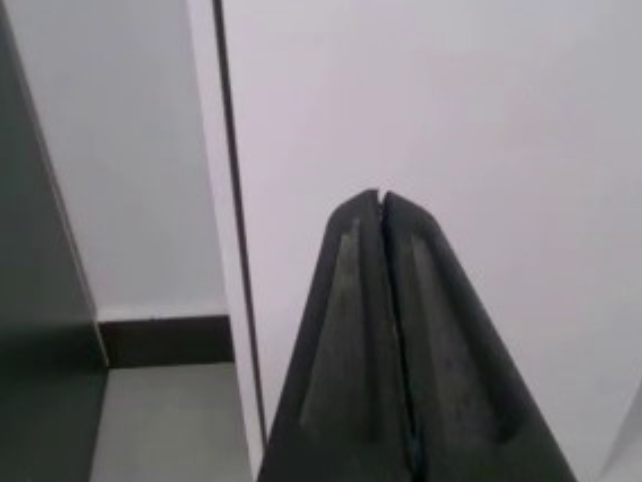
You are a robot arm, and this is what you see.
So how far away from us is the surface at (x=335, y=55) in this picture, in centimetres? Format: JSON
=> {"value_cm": 32.8}
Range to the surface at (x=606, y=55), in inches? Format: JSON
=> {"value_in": 13.4}
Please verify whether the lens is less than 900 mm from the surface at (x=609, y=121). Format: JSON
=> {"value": true}
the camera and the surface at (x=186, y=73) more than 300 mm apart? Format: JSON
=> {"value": true}
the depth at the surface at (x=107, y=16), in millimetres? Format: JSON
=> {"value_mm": 631}
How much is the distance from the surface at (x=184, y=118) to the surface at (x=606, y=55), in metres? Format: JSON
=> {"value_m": 0.445}
